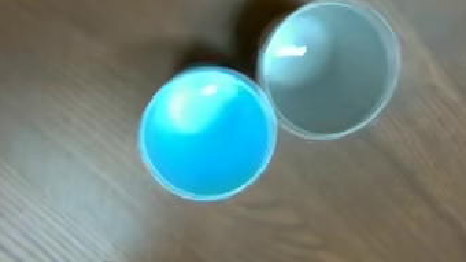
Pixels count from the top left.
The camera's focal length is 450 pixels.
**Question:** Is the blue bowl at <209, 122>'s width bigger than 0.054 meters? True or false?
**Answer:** true

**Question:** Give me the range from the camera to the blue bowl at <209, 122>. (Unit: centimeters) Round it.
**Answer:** 27 centimeters

